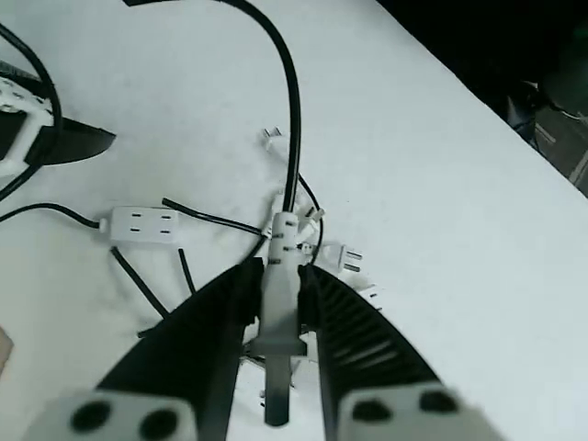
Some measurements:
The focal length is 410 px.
point-to-point distance point (x=198, y=316)–the white two-prong plug at (x=331, y=256): 25.6 centimeters.
point-to-point distance point (x=448, y=366)–the white outlet block at (x=145, y=223): 27.5 centimeters.
point-to-point distance point (x=148, y=300)–point (x=327, y=390): 25.6 centimeters.
point-to-point distance point (x=139, y=96)–point (x=296, y=427): 30.5 centimeters.
deeper of the white outlet block at (x=145, y=223) and point (x=139, y=96): Point (x=139, y=96).
